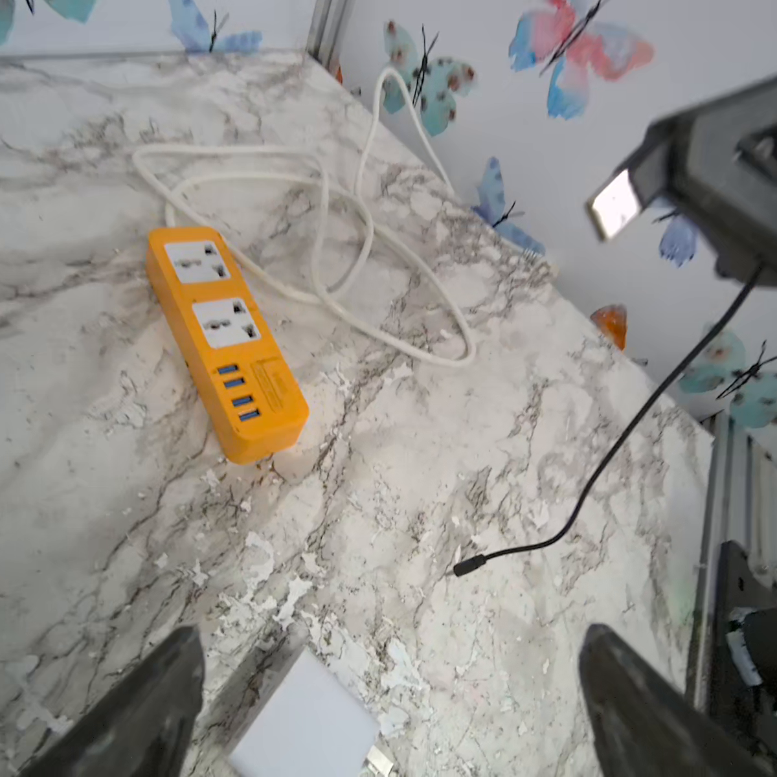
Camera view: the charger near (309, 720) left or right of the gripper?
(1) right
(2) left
2
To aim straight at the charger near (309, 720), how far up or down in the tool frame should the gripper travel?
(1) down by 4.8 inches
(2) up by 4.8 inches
1
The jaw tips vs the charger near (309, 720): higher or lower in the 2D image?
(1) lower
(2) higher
2
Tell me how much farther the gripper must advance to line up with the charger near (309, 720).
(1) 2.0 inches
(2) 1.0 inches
1
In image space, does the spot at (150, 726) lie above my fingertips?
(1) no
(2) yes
1
